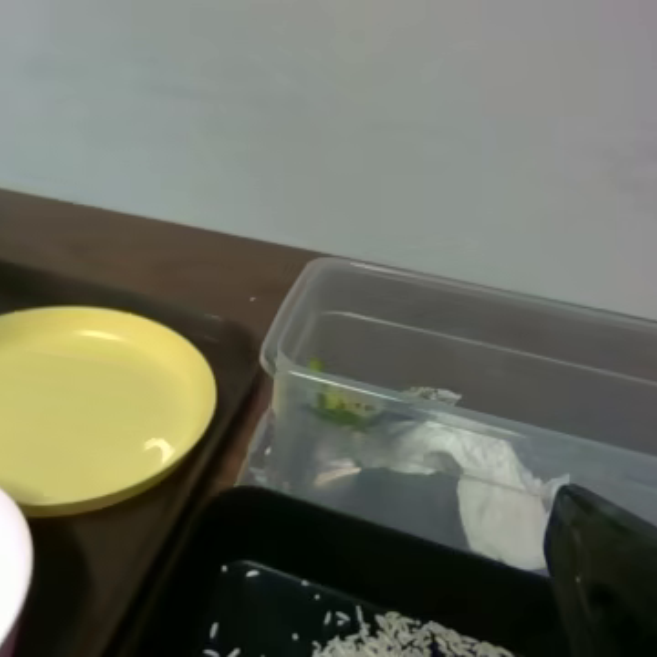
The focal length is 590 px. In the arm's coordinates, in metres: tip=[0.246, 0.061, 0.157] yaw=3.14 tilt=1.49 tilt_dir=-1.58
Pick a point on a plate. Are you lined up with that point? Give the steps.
Plate: pixel (55, 400)
Where the gripper would land if lowered straight down: below the picture
Gap right in the picture ≈ -0.106 m
Gap up in the picture ≈ 0.234 m
Picture right, in the arm's axes = (cos(yaw), sin(yaw)) = (cos(3.14), sin(3.14)) = (-1.000, 0.002)
Picture up, in the arm's axes = (-sin(yaw), cos(yaw)) = (-0.002, -1.000)
Move = gap right × picture right + gap up × picture up = -0.106 × (-1.000, 0.002) + 0.234 × (-0.002, -1.000) = (0.106, -0.234) m
New position = tip + move = (0.246, 0.061) + (0.106, -0.234) = (0.352, -0.173) m
Distance to move = √(0.106² + (-0.234)²) = 0.257 m
Lined up (within 0.02 m)? 0.257 ≥ 0.02, so no
